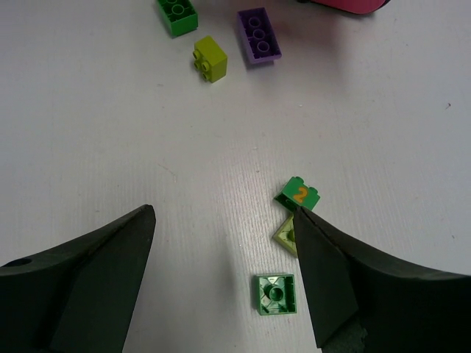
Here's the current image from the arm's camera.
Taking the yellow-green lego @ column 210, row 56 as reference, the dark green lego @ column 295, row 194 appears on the right side in the photo.
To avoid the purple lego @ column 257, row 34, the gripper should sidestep left.
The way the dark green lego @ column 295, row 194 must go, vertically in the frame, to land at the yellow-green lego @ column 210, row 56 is up.
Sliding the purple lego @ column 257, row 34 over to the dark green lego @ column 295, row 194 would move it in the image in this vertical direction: down.
